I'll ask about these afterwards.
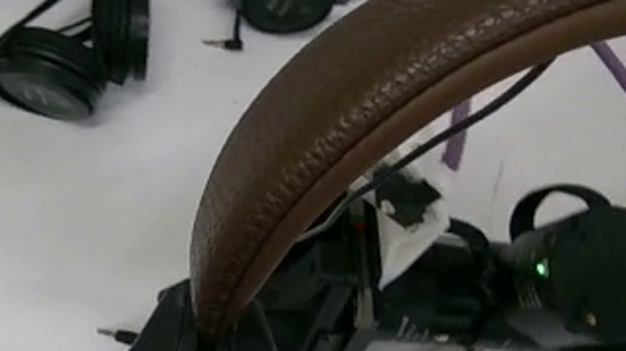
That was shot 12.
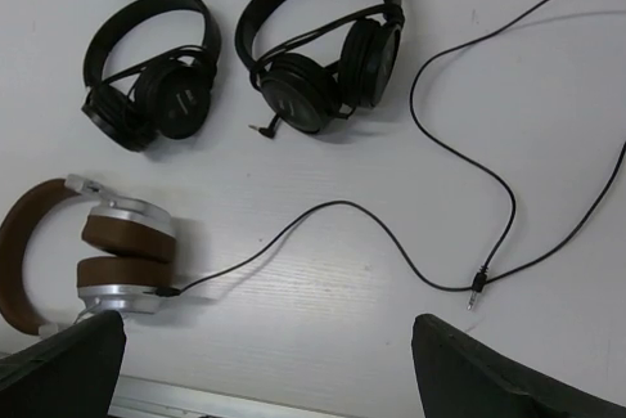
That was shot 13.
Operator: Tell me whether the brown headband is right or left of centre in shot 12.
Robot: Right.
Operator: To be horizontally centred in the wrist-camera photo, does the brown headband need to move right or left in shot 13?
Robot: Right.
